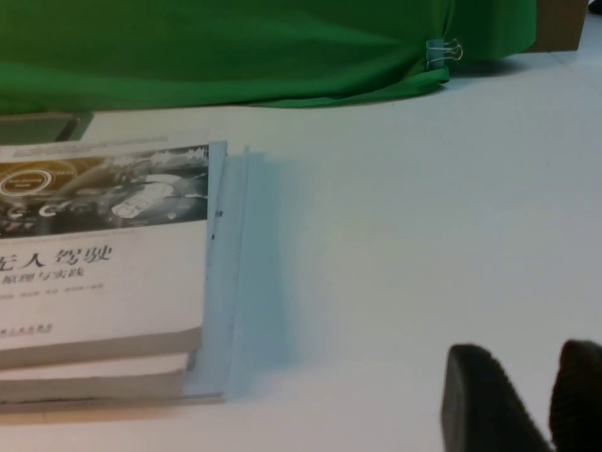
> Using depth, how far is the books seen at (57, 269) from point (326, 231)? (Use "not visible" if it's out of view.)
About 6.5 inches
